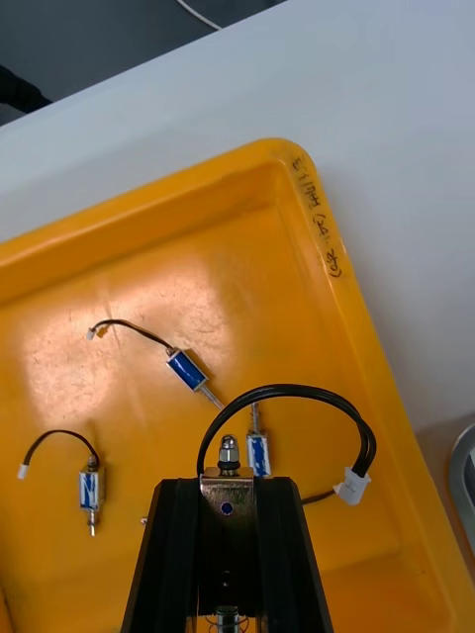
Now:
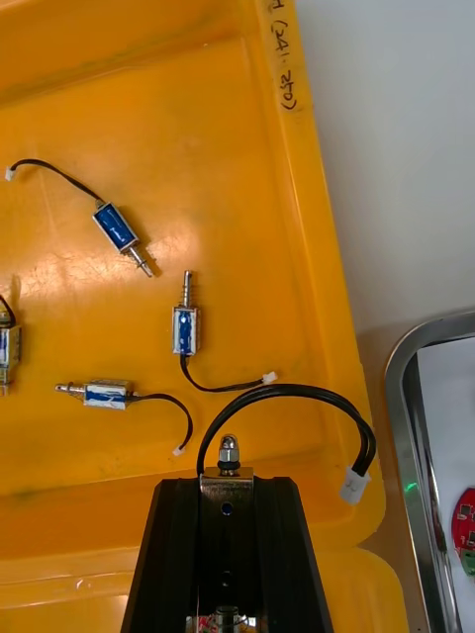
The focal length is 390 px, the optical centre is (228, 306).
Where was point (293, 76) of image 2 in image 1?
[335, 253]
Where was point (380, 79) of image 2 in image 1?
[389, 225]
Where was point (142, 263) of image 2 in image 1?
[214, 399]
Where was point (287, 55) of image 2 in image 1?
[328, 238]
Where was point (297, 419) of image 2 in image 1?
[371, 525]
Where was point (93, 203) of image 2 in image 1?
[164, 351]
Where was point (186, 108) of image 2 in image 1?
[235, 265]
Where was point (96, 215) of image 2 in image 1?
[169, 362]
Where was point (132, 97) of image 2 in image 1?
[188, 261]
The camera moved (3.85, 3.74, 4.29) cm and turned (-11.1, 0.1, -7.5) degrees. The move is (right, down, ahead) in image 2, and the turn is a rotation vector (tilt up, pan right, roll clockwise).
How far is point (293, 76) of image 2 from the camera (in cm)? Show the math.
In image 1: (335, 253)
Lens distortion: small
With the camera's turn undone = (335, 253) rotated by (11.1, -0.1, 7.5) degrees = (350, 189)
Disparity in y = 189 − 76 = 113 px
Pixels from centre = 189 − 306 = -117 px
Depth = (focal length × move down − pixels from centre × move ahead) / disparity = (390 × 3.74 − (-117) × 4.29) / 113 = (1458.6 − (-501.93)) / 113 = 1960.53 / 113 = 17.3 cm
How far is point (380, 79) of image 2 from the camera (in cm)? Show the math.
In image 1: (389, 225)
Lens distortion: small
With the camera's turn undone = (389, 225) rotated by (11.1, -0.1, 7.5) degrees = (412, 166)
Disparity in y = 166 − 79 = 87 px
Pixels from centre = 166 − 306 = -140 px
Depth = (focal length × move down − pixels from centre × move ahead) / disparity = (390 × 3.74 − (-140) × 4.29) / 87 = (1458.6 − (-600.6)) / 87 = 2059.2 / 87 = 23.7 cm
